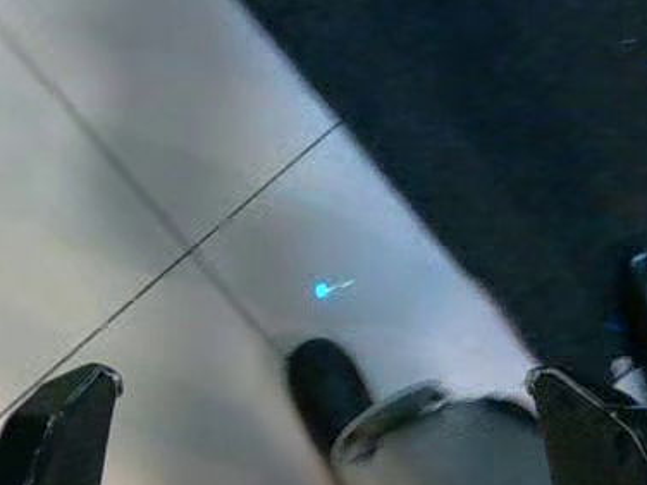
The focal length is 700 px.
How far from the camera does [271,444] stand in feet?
2.00

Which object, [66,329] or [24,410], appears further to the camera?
[66,329]

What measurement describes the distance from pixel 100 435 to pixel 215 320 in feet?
1.68

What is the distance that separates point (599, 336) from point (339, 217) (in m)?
0.26

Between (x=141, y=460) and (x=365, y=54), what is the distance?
0.41 meters

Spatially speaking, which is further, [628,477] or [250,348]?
[250,348]

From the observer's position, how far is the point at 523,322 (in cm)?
64.3

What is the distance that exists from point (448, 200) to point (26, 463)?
580 millimetres

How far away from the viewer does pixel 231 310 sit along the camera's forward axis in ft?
2.01

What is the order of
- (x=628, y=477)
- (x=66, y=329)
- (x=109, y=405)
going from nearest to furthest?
(x=628, y=477) < (x=109, y=405) < (x=66, y=329)

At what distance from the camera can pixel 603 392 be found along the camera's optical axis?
0.10 m

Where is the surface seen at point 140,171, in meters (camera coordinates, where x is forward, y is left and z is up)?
(0.608, 0.162, 0.062)

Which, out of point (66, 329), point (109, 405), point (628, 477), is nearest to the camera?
point (628, 477)

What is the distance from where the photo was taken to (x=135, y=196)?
607 millimetres

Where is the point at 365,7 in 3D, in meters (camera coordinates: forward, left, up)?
(0.631, -0.035, 0.205)

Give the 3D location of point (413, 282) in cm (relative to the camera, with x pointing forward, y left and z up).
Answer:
(63.4, -8.0, -3.7)

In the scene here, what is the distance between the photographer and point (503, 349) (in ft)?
2.10

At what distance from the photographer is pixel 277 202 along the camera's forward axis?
62.1cm

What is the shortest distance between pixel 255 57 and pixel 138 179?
0.486ft

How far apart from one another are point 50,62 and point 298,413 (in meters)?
0.38

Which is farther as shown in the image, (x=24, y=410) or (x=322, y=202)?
(x=322, y=202)

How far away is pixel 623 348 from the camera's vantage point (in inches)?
25.51

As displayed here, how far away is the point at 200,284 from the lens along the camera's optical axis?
61.1 centimetres
